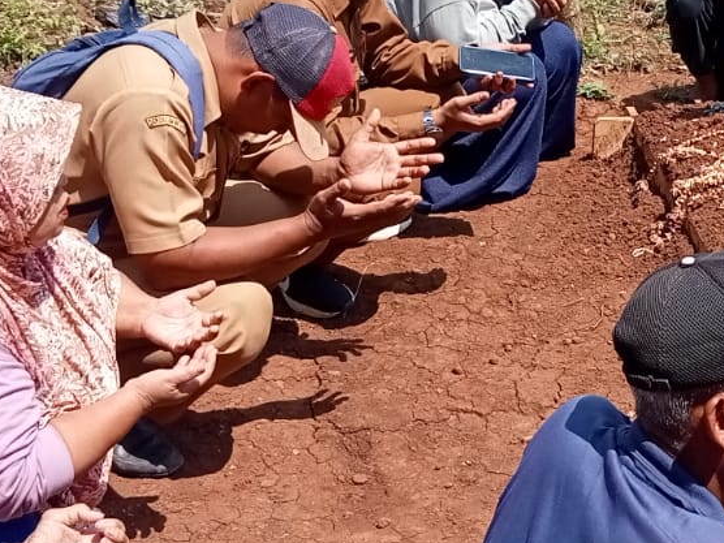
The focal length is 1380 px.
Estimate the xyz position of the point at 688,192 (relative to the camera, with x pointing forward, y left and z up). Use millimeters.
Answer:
(5318, -1273, 315)

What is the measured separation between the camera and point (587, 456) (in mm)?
1969

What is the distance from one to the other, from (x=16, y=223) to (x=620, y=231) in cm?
293

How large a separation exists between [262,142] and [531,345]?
1143mm

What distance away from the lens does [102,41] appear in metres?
4.14

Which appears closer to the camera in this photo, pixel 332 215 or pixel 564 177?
pixel 332 215

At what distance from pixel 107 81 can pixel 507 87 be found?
214 centimetres

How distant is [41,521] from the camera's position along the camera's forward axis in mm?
3058

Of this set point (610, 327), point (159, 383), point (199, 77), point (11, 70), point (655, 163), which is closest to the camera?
point (159, 383)

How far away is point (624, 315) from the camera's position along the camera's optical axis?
6.33ft

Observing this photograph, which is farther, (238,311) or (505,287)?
(505,287)

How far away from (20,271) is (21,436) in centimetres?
45

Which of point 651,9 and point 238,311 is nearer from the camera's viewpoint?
point 238,311

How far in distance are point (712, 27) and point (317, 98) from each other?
119 inches

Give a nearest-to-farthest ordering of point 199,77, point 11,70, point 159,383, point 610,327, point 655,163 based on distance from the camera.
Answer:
1. point 159,383
2. point 199,77
3. point 610,327
4. point 655,163
5. point 11,70

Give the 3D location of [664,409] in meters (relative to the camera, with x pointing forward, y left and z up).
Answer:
(1.92, -0.43, -0.20)

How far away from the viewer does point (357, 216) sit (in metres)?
4.23

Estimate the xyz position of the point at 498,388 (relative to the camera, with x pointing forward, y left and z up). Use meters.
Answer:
(4.53, -0.45, -0.38)

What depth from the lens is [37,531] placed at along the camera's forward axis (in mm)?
2964

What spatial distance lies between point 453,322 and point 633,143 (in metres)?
1.69

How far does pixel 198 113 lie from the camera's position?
4.05 metres

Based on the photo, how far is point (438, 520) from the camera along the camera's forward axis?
3883 mm

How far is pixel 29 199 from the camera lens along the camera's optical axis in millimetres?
3179
